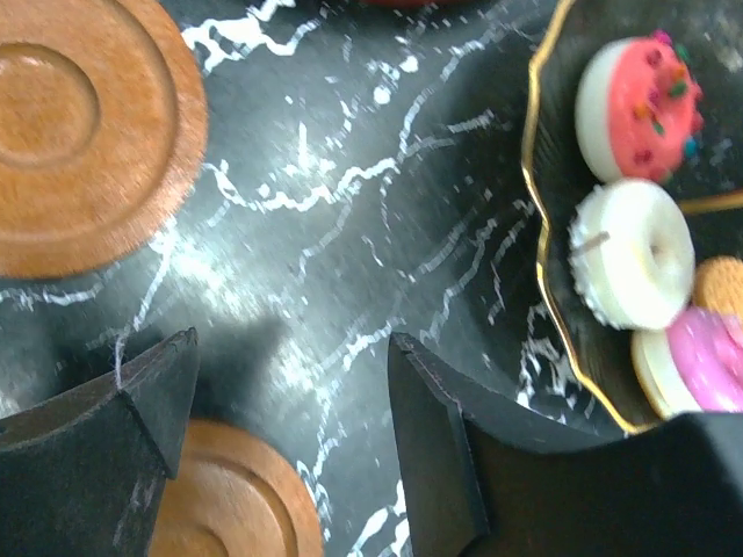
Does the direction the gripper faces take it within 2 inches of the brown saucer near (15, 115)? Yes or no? no
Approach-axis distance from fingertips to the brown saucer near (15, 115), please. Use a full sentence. Moving straight along its axis, the tool tip reaches the level of the brown saucer near (15, 115) after 6.0 centimetres.
